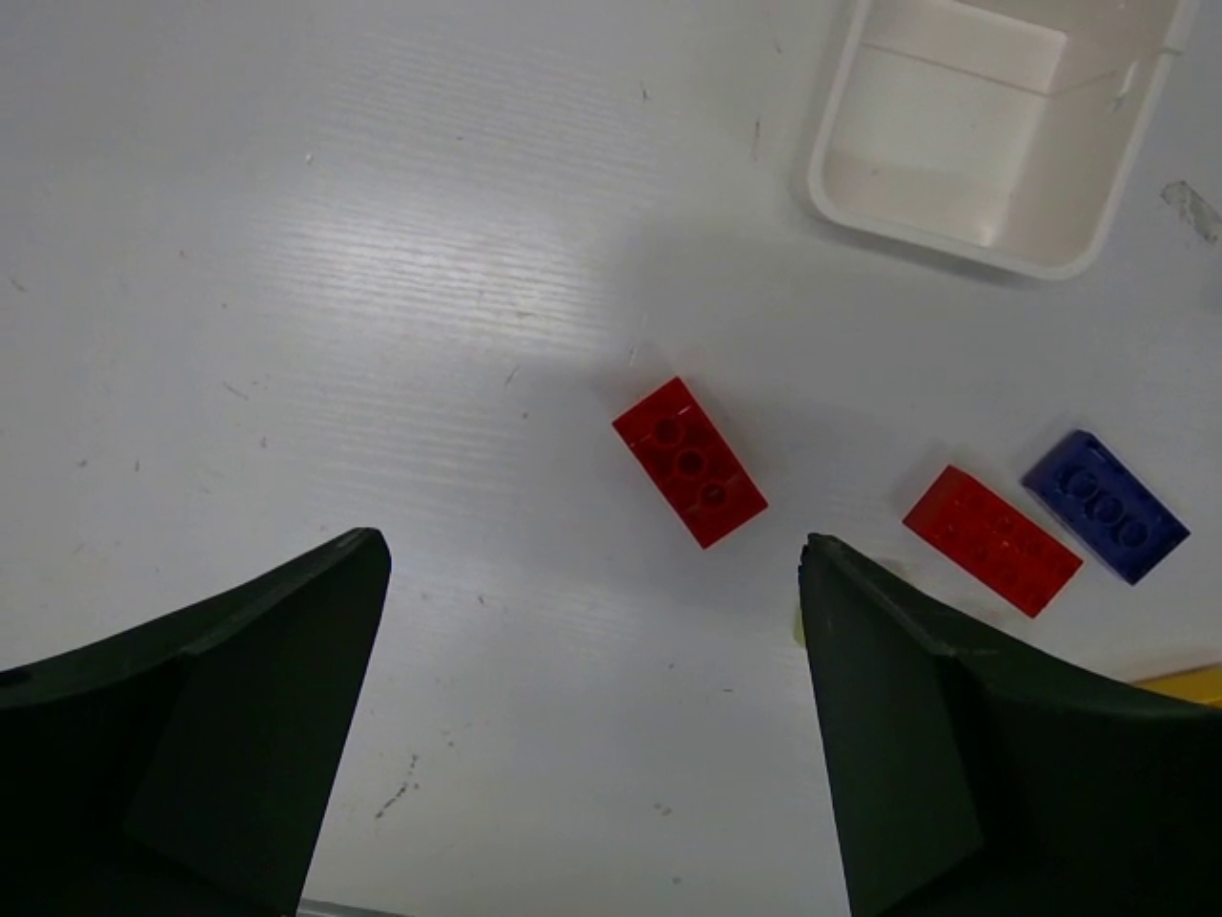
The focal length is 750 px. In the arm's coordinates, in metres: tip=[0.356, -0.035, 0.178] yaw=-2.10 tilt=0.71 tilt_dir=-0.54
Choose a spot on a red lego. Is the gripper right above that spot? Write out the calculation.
Red lego: at (690, 461)
Going straight down, the gripper lands at: (595, 436)
Offset right in the image ≈ 0.037 m
Offset up in the image ≈ -0.006 m
Image right, in the arm's axes = (cos(yaw), sin(yaw)) = (cos(-2.10), sin(-2.10)) = (-0.505, -0.863)
Image up, in the arm's axes = (-sin(yaw), cos(yaw)) = (0.863, -0.505)
Move = offset right * image right + offset up * image up = 0.037 * (-0.505, -0.863) + (-0.006) * (0.863, -0.505) = (-0.024, -0.029) m
New position = tip + move = (0.356, -0.035) + (-0.024, -0.029) = (0.332, -0.064) m
Distance to move = sqrt((-0.024)^2 + (-0.029)^2) = 0.038 m
Lined up (within 0.02 m)? 0.038 >= 0.02, so no
